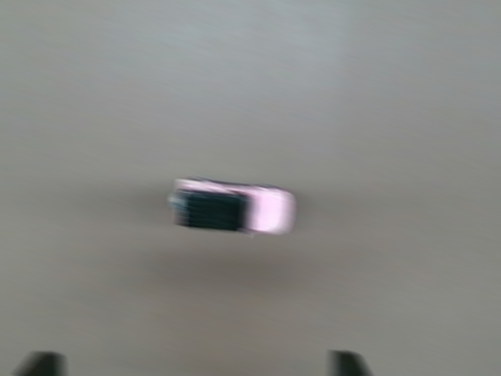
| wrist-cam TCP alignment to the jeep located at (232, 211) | Right by 0.6 inches, up by 0.5 inches. |
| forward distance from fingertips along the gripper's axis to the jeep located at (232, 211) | 11.8 inches. |
